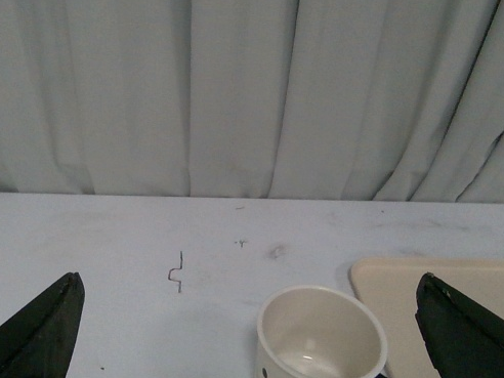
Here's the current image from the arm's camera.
### which way from the mug is the gripper in the image, left or right?
Left

### Does 90 mm of forward motion overshoot the mug, in terms of where the gripper's fingertips end up? Yes or no?
No

### In the image, which vertical direction moves the gripper toward the mug?
Down

